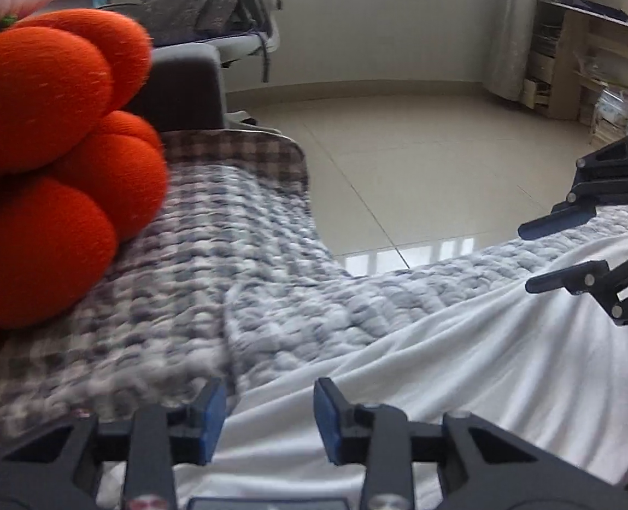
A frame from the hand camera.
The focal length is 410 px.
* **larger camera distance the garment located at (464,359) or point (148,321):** Point (148,321).
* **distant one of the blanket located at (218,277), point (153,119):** Point (153,119).
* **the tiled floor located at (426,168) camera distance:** 140.0 centimeters.
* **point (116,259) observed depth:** 34.8 centimeters.
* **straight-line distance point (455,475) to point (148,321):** 25.9 centimeters.
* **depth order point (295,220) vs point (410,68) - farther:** Point (410,68).
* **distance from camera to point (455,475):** 7.3 centimeters.
